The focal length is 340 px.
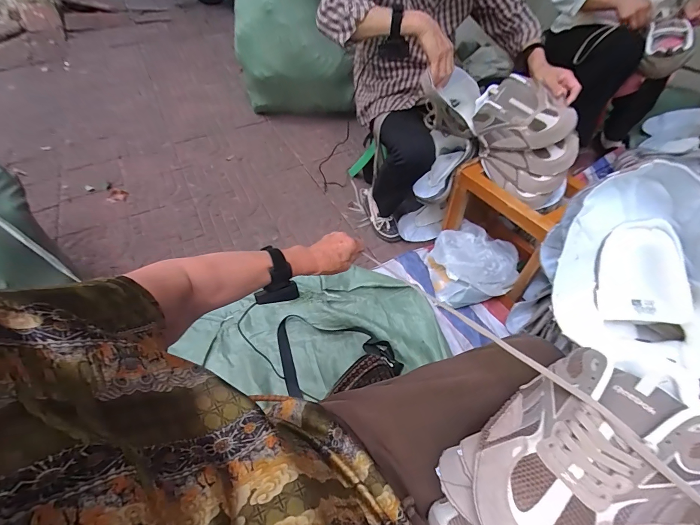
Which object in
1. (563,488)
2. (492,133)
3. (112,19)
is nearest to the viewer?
(563,488)

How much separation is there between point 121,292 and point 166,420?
0.13 m

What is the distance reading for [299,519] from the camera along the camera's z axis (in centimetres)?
23.2

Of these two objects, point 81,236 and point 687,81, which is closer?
point 81,236

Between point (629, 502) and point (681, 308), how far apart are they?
8.98 inches

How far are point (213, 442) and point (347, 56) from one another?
1498mm

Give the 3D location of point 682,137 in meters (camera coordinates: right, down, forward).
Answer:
(1.215, -0.457, 1.232)

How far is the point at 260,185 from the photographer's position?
1.44 meters

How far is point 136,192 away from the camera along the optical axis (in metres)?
1.37

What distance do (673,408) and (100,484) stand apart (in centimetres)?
43.1

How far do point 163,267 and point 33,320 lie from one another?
193 mm

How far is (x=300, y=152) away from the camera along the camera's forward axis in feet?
4.96

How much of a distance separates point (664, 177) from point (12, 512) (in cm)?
53.0

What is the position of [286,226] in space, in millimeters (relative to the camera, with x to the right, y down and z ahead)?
(-236, -135, 1254)

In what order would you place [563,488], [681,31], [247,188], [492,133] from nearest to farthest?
[563,488]
[492,133]
[681,31]
[247,188]

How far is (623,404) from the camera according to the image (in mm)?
311

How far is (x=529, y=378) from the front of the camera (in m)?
0.39

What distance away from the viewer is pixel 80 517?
16.0 centimetres

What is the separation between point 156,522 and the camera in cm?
17.9

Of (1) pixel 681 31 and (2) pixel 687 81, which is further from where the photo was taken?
(2) pixel 687 81

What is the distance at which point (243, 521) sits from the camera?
22.7cm

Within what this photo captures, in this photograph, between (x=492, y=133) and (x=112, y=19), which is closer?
(x=492, y=133)

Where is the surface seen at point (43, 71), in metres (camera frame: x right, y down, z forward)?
(-1.629, -1.015, 1.792)
